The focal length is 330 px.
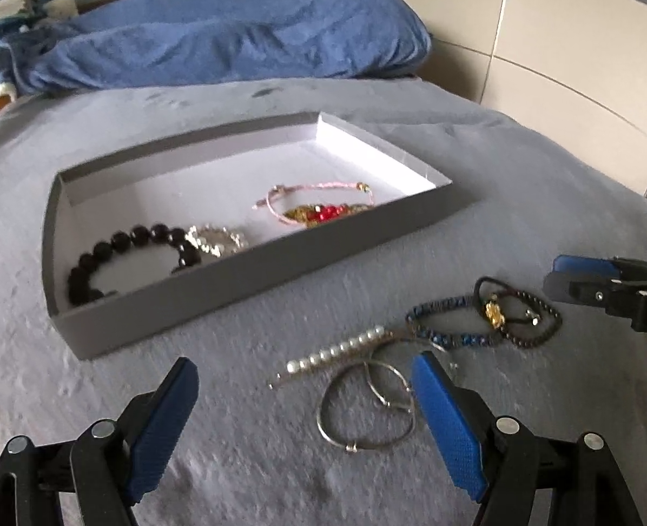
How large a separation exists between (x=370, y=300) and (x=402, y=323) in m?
0.025

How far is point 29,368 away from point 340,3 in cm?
115.3

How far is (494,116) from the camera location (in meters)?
0.722

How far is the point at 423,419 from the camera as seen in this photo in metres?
0.139

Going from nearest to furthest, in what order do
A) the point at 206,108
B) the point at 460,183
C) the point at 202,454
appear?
the point at 202,454
the point at 460,183
the point at 206,108

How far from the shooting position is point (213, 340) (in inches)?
6.34

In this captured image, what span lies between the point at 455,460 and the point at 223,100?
59.6 centimetres

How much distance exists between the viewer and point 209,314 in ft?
0.568

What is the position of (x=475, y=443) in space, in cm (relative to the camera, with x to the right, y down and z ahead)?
(3.7, 4.2, 6.5)

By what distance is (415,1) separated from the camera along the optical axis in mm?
1452

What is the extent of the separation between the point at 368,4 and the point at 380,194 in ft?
3.062

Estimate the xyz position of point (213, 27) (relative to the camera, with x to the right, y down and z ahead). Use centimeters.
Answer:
(-29.6, -66.5, 72.8)

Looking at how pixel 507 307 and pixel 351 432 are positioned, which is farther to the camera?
pixel 507 307

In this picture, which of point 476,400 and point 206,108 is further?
point 206,108

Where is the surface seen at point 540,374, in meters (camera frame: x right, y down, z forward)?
(0.131, 0.065, 0.161)

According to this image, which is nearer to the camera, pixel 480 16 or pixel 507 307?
pixel 507 307

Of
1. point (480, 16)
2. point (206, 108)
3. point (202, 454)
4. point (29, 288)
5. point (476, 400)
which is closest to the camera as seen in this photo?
point (476, 400)

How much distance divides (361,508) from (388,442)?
33 mm

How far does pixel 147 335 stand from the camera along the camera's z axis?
154 millimetres

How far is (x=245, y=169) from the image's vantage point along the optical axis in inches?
12.06

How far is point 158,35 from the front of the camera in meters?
0.684

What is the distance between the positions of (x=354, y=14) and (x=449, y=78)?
0.875m

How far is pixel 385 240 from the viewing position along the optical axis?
0.242 metres
